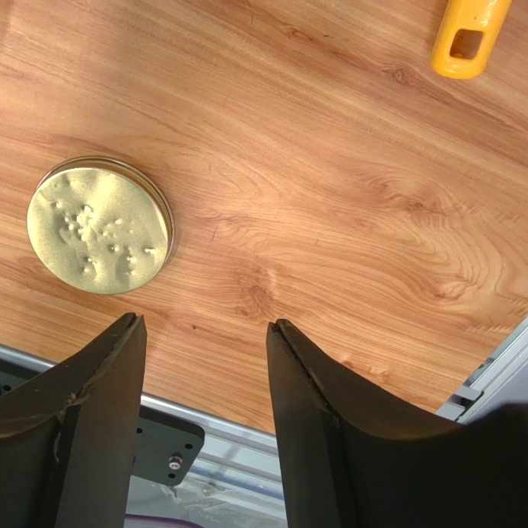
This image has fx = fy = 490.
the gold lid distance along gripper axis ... 11.5 cm
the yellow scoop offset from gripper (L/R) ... right 10.8 cm
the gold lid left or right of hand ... left
